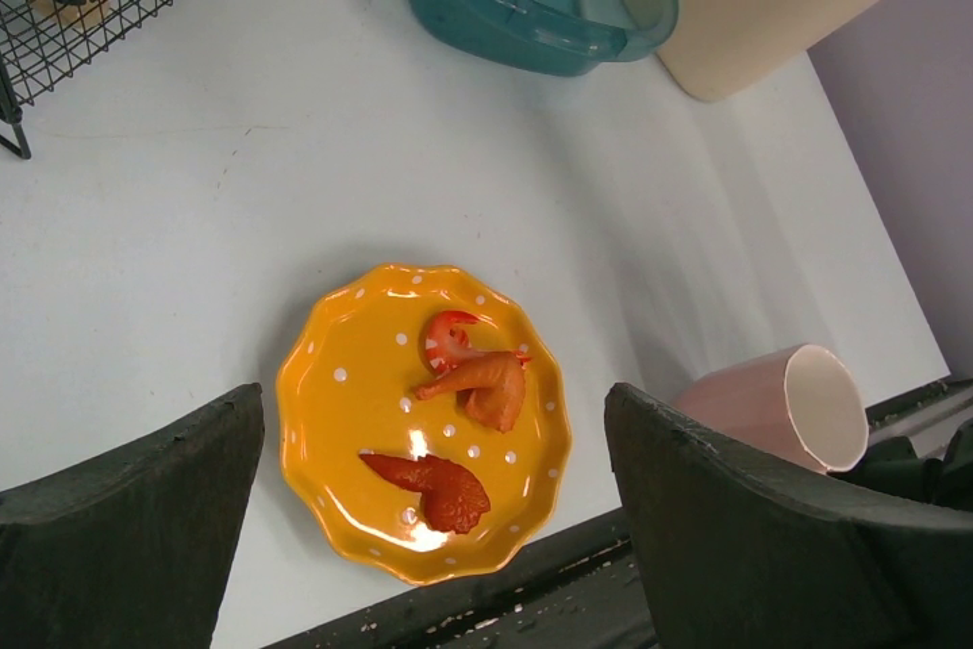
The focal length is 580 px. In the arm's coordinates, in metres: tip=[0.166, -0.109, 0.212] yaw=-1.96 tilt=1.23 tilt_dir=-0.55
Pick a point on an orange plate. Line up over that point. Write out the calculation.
Orange plate: pixel (353, 371)
Where the gripper would land: (292, 465)
Error right in the image ≈ 0.035 m
Error up in the image ≈ 0.059 m
Image right, in the arm's axes = (cos(yaw), sin(yaw)) = (cos(-1.96), sin(-1.96)) = (-0.379, -0.925)
Image up, in the arm's axes = (-sin(yaw), cos(yaw)) = (0.925, -0.379)
Move = error right * image right + error up * image up = 0.035 * (-0.379, -0.925) + 0.059 * (0.925, -0.379) = (0.041, -0.055) m
Target = tip + move = (0.166, -0.109) + (0.041, -0.055) = (0.207, -0.164) m
Distance to move = sqrt(0.041^2 + (-0.055)^2) = 0.069 m
Lined up already (within 0.02 m)? 0.069 >= 0.02, so no
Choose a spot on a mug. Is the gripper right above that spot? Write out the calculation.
Mug: pixel (779, 402)
Where the gripper would land: (292, 465)
Error right in the image ≈ 0.288 m
Error up in the image ≈ 0.041 m
Image right, in the arm's axes = (cos(yaw), sin(yaw)) = (cos(-1.96), sin(-1.96)) = (-0.379, -0.925)
Image up, in the arm's axes = (-sin(yaw), cos(yaw)) = (0.925, -0.379)
Move = error right * image right + error up * image up = 0.288 * (-0.379, -0.925) + 0.041 * (0.925, -0.379) = (-0.071, -0.282) m
Target = tip + move = (0.166, -0.109) + (-0.071, -0.282) = (0.095, -0.391) m
Distance to move = sqrt((-0.071)^2 + (-0.282)^2) = 0.291 m
Lined up (within 0.02 m)? 0.291 >= 0.02, so no
